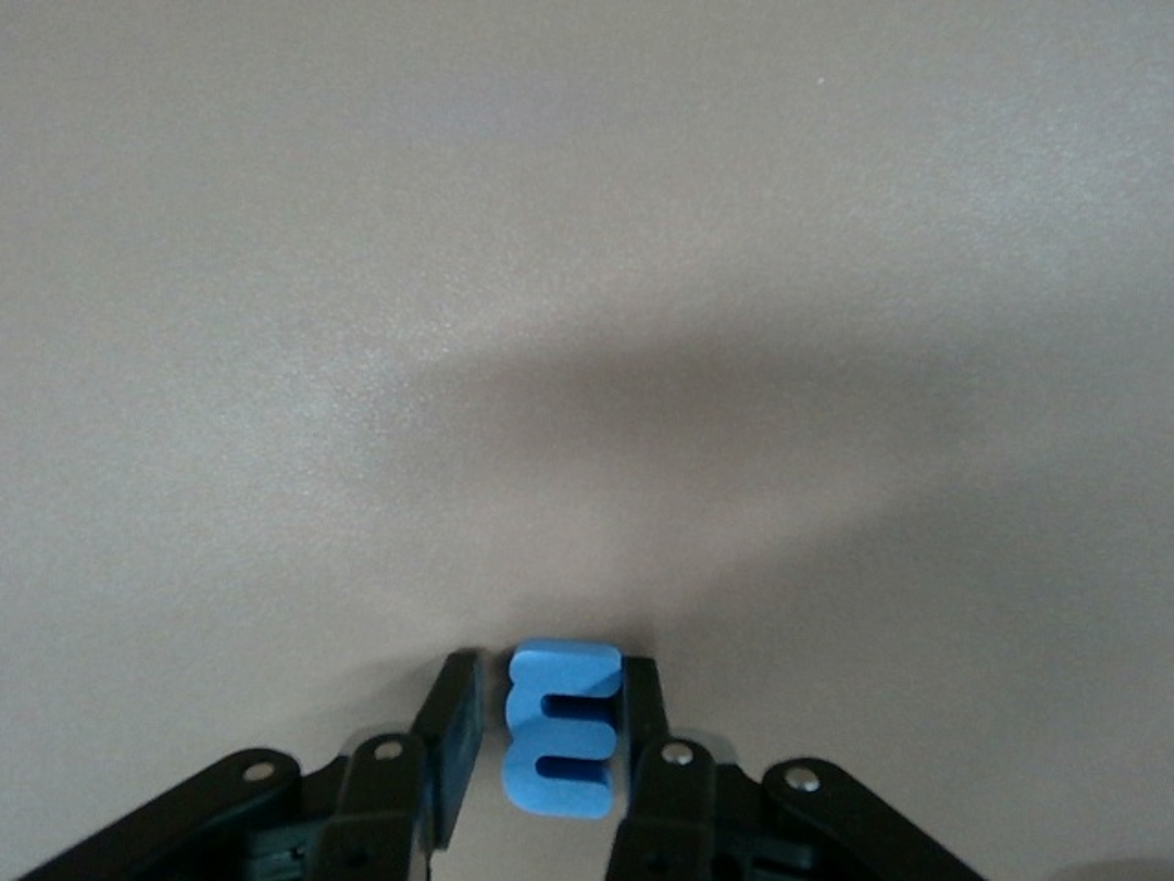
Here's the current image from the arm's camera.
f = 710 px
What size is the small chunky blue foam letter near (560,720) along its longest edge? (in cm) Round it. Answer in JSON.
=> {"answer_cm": 4}
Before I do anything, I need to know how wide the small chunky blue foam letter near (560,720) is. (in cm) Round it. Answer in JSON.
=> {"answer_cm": 2}
